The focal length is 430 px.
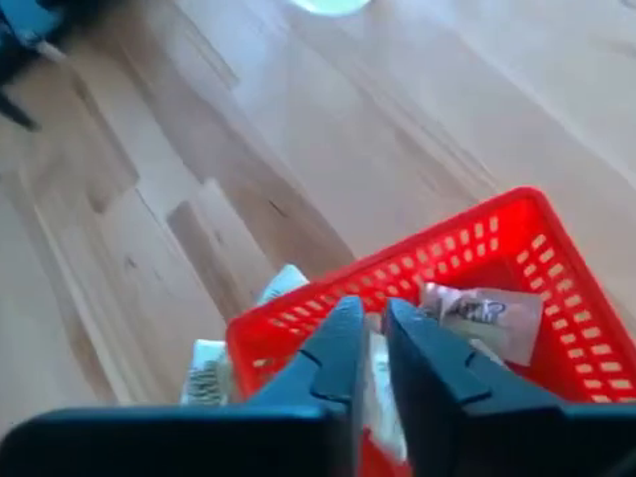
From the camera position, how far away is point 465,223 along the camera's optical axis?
0.18 m

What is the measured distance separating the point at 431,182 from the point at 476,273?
59 mm

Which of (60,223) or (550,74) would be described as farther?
(60,223)

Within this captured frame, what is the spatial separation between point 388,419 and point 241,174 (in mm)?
177

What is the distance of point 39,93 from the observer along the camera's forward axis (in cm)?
38.3

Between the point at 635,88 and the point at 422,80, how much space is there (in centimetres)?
11.5

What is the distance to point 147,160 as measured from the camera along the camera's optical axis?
32.1cm

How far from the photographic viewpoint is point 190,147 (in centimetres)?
31.1

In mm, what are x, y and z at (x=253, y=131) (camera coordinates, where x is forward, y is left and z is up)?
(296, 43, 73)

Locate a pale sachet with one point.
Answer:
(371,386)

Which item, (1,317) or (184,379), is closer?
(184,379)

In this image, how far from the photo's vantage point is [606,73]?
0.753ft

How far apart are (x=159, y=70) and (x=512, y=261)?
293 millimetres

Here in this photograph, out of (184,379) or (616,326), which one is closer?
(616,326)

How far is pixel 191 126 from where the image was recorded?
1.036 feet

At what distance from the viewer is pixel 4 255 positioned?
34.4 cm

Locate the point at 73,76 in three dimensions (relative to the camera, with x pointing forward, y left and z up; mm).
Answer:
(374, 208, 138)

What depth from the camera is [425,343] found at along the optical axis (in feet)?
0.26
